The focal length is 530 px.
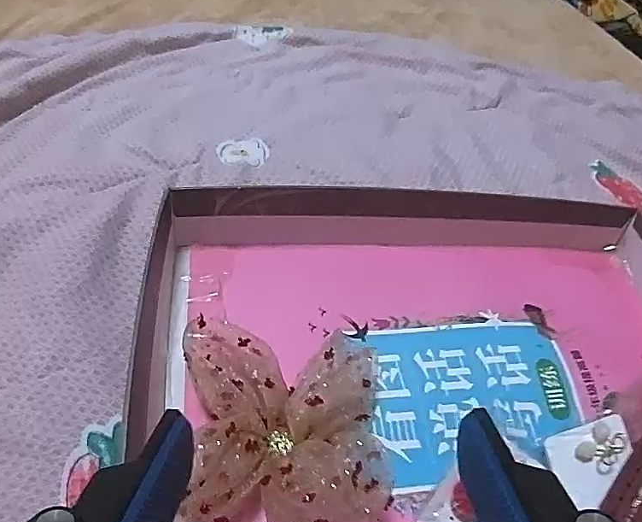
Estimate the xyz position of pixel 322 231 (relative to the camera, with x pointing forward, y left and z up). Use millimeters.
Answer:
(288, -1, 16)

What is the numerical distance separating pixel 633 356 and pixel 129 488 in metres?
0.281

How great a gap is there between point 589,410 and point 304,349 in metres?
0.146

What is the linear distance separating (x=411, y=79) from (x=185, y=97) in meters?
0.209

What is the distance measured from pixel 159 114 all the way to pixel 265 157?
0.306 feet

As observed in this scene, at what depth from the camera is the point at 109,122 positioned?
34.7 centimetres

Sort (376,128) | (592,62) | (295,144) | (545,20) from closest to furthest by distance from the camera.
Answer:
(295,144) → (376,128) → (592,62) → (545,20)

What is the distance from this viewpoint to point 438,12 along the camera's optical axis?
695 millimetres

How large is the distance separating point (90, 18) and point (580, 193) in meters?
0.571

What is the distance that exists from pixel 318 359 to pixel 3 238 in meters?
0.179

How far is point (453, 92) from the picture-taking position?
1.504 feet

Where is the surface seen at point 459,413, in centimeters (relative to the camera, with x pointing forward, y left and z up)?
(22.3, -6.2, -6.8)

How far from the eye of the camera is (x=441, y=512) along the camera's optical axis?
183 mm

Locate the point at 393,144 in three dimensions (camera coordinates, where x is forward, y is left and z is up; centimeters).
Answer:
(37.3, -5.3, 8.4)

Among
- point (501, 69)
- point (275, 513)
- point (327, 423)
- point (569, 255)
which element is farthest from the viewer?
point (501, 69)

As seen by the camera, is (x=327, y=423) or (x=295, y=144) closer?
(x=327, y=423)

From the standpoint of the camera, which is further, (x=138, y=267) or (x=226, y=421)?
(x=138, y=267)

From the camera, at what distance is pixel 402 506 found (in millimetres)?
190

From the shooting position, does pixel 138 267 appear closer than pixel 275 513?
No

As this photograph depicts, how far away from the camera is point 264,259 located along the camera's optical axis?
0.919 feet

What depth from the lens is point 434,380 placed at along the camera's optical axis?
0.768 ft

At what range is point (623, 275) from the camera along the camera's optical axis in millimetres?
314

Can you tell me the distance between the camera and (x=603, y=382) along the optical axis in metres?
0.245
